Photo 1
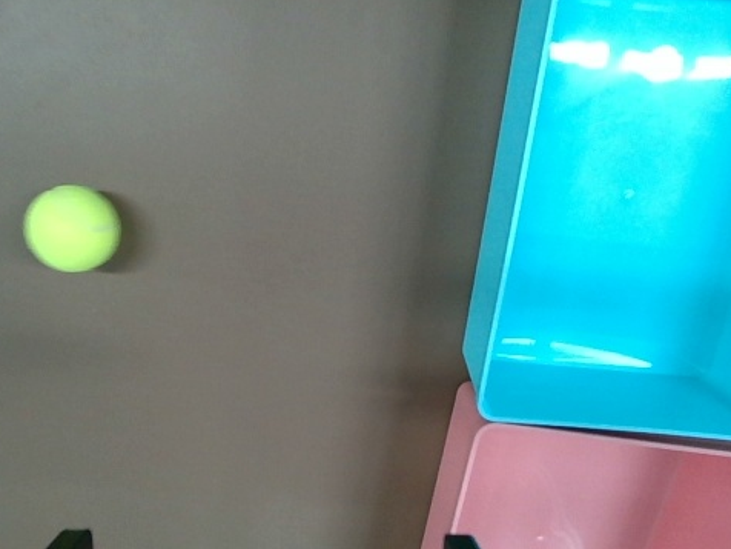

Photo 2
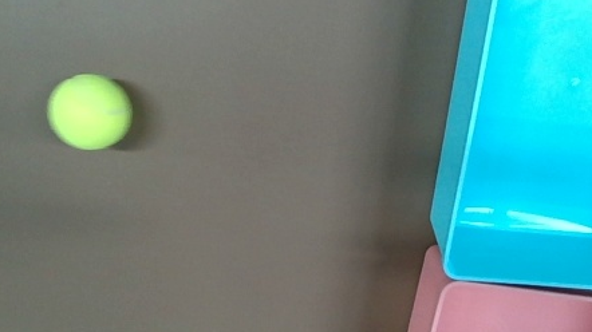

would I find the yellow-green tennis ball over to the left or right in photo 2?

Left.

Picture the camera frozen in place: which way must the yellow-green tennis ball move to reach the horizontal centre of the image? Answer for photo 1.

Right.

